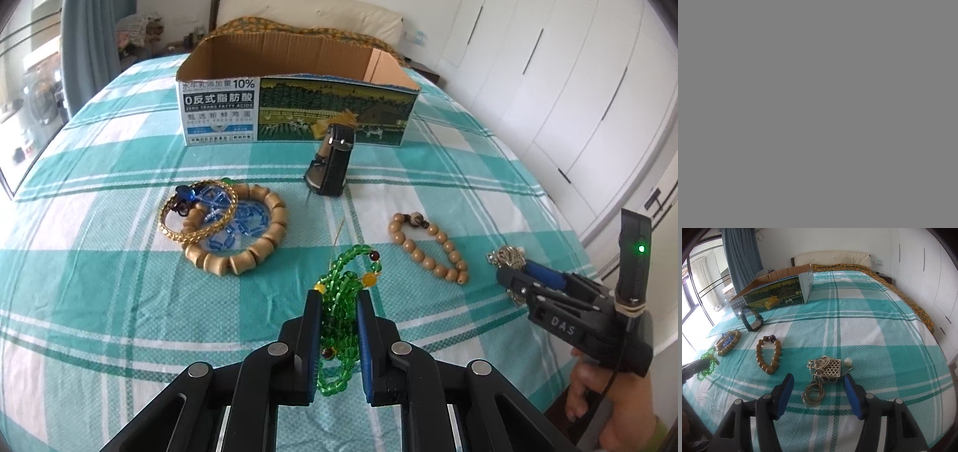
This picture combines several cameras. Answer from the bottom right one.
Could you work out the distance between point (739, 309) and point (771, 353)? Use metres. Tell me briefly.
Between point (739, 309) and point (771, 353), the distance is 0.26 m.
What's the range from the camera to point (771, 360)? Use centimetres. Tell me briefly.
From where the picture was taken, point (771, 360) is about 16 cm away.
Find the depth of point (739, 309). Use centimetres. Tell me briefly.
In camera coordinates, point (739, 309) has a depth of 27 cm.
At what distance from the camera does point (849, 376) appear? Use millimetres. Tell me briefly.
Measured from the camera, point (849, 376) is 104 mm away.
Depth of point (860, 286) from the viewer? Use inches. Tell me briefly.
Point (860, 286) appears at a camera distance of 13 in.
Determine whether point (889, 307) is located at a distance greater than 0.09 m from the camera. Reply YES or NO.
YES.
